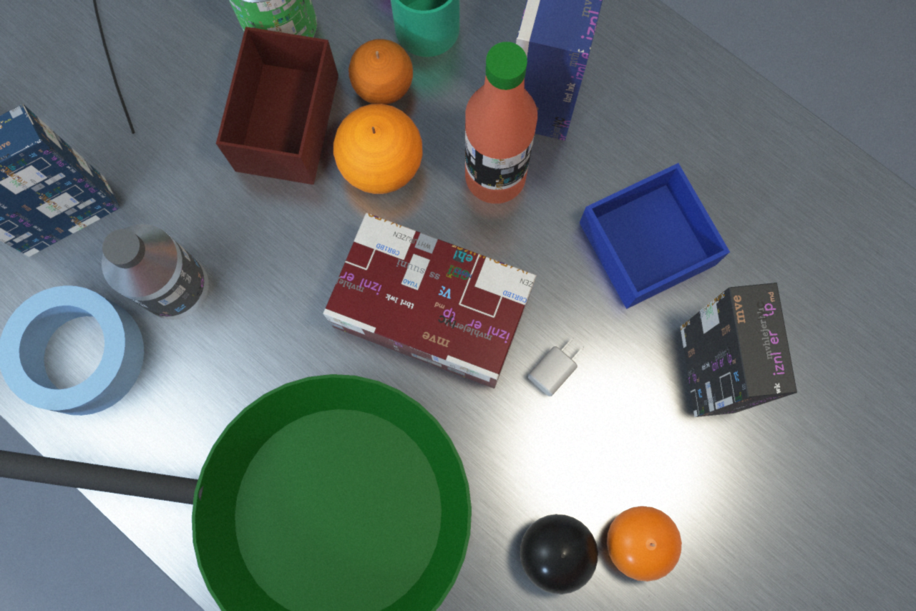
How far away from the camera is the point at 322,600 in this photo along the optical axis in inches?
30.77

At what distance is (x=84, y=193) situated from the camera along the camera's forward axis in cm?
80.6

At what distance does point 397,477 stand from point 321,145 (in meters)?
0.331

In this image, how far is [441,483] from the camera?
797mm

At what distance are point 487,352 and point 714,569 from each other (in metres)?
0.282

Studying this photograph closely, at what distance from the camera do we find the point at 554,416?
819 millimetres

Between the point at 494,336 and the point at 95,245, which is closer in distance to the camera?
the point at 494,336

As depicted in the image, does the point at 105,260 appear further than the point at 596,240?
No

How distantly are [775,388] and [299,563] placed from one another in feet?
1.419

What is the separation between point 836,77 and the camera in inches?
75.39

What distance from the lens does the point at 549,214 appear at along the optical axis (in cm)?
86.1

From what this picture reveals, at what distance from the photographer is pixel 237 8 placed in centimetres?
82.0

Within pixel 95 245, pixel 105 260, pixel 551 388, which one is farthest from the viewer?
pixel 95 245

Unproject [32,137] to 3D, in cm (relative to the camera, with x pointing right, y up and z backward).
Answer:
(-33.8, 13.4, -70.4)

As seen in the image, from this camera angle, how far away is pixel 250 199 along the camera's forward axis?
867 mm

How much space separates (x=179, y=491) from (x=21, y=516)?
117.0 cm

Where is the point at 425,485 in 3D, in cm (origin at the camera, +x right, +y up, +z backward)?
(-2.9, -16.3, -80.3)
